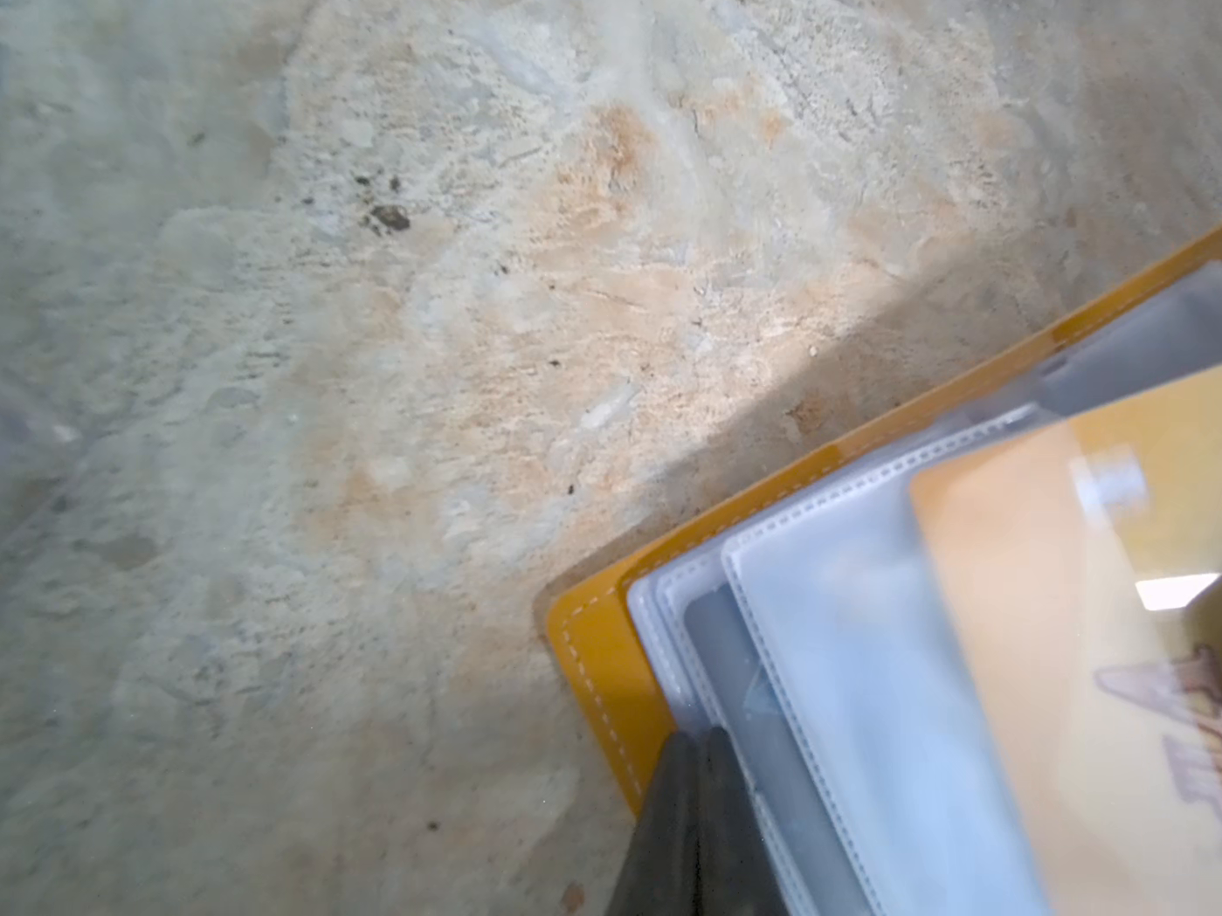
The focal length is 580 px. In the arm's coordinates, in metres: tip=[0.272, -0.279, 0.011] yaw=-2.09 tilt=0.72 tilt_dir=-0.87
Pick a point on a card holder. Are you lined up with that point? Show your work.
Card holder: at (602, 657)
Going straight down, the gripper lands at: (674, 748)
Error right in the picture ≈ -0.014 m
Error up in the picture ≈ 0.015 m
Picture right, in the arm's axes = (cos(yaw), sin(yaw)) = (cos(-2.09), sin(-2.09)) = (-0.496, -0.868)
Picture up, in the arm's axes = (-sin(yaw), cos(yaw)) = (0.868, -0.496)
Move = error right × picture right + error up × picture up = -0.014 × (-0.496, -0.868) + 0.015 × (0.868, -0.496) = (0.020, 0.005) m
Goal = tip + move = (0.272, -0.279) + (0.020, 0.005) = (0.292, -0.274) m
Distance to move = √(0.020² + 0.005²) = 0.021 m
Lined up (within 0.02 m)? 0.021 ≥ 0.02, so no
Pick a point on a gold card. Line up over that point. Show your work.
Gold card: at (1110, 594)
Going straight down, the gripper lands at: (674, 748)
Error right in the picture ≈ 0.054 m
Error up in the picture ≈ 0.025 m
Picture right, in the arm's axes = (cos(yaw), sin(yaw)) = (cos(-2.09), sin(-2.09)) = (-0.496, -0.868)
Picture up, in the arm's axes = (-sin(yaw), cos(yaw)) = (0.868, -0.496)
Move = error right × picture right + error up × picture up = 0.054 × (-0.496, -0.868) + 0.025 × (0.868, -0.496) = (-0.005, -0.059) m
Goal = tip + move = (0.272, -0.279) + (-0.005, -0.059) = (0.267, -0.338) m
Distance to move = √((-0.005)² + (-0.059)²) = 0.059 m
Already lined up (within 0.02 m)? 0.059 ≥ 0.02, so no
